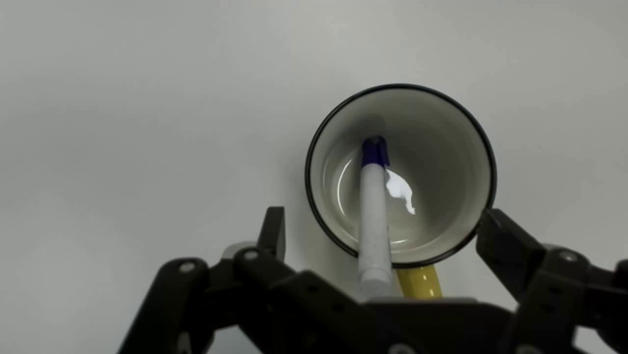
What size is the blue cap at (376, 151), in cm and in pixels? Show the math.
Real span ~ 1.6 cm
Edges: (362, 151), (387, 151)
Span in the image = 387 - 362 = 25 px
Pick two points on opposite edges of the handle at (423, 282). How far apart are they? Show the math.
Real span ~ 1.8 cm
Edges: (401, 285), (438, 281)
Span in the image = sqrt((438 - 401)**2 + (285 - 281)**2) = 37 px
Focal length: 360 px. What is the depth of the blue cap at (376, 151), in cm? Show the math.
Distance = focal length * real span / span in the image = 360 * 1.6 / 25 = 23.0 cm
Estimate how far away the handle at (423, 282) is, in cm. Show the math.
Distance = focal length * real span / span in the image = 360 * 1.8 / 37 = 17.5 cm
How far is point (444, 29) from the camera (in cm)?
27.9
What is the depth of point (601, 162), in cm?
25.2
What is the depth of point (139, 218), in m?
0.28
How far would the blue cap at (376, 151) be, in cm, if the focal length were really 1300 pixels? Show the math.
Distance = focal length * real span / span in the image = 1300 * 1.6 / 25 = 83.2 cm
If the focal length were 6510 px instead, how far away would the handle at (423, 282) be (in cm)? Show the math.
Distance = focal length * real span / span in the image = 6510 * 1.8 / 37 = 316.7 cm
